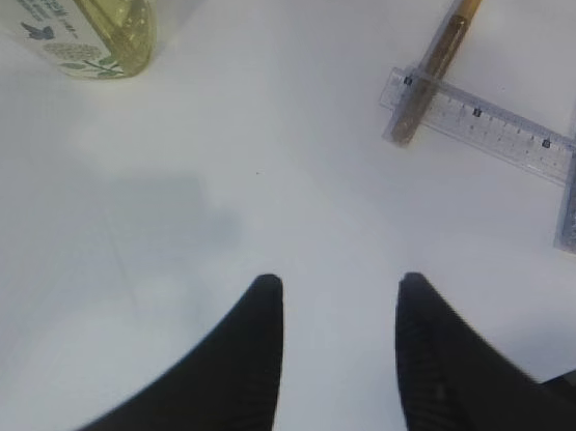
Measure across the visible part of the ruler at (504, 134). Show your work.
Real size ~ 3.3 cm
Edge pixels: (495, 156), (514, 113)
Apparent size = sqrt((514 - 495)**2 + (156 - 113)**2) = 47 px
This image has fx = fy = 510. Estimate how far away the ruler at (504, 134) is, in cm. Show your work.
Depth = focal length * real size / apparent size = 510 * 3.3 / 47 = 35.8 cm
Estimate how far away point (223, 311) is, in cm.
31.0
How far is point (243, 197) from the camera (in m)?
0.322
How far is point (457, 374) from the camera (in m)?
0.077
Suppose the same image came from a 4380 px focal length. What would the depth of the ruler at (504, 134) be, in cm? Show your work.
Depth = focal length * real size / apparent size = 4380 * 3.3 / 47 = 307.5 cm
